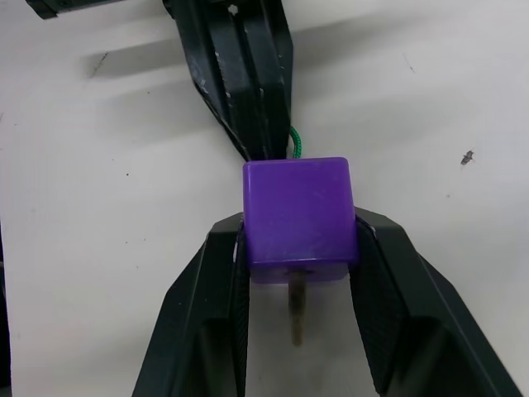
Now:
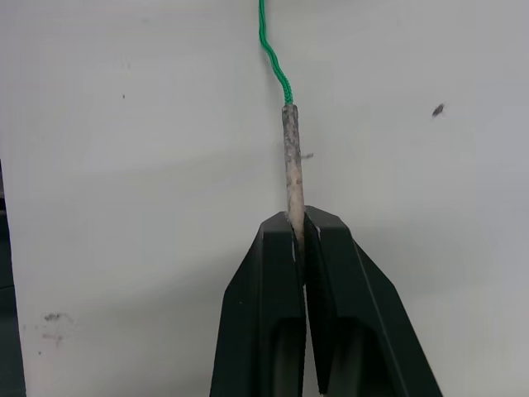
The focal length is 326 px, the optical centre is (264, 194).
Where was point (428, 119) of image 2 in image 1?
[457, 167]
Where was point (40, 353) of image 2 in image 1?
out of view
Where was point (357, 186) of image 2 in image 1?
hidden
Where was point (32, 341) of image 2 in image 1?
out of view
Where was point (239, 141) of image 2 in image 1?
hidden
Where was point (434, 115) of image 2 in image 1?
[462, 163]
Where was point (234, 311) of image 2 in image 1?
on the gripper
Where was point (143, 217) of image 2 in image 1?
[150, 309]
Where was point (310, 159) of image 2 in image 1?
hidden
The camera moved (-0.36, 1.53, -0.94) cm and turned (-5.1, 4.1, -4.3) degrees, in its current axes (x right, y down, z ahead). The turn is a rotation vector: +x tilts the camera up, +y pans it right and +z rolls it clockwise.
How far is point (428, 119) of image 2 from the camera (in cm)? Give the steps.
In image 1: (457, 167)
Lens distortion: small
Corrected for the turn = (457, 167) rotated by (5.1, -4.1, 4.3) degrees = (431, 152)
Shift in y = 152 - 119 = 33 px
Pixels from centre = 152 - 194 = -42 px
Depth = (focal length × move down - pixels from centre × move ahead) / shift = (326 × 1.53 - (-42) × (-0.94)) / 33 = (498.78 - 39.48) / 33 = 459.3 / 33 = 13.9 cm
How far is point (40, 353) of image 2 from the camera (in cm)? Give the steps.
In image 1: out of view, so can't triangulate
Depth by eye ≈ 9.1 cm
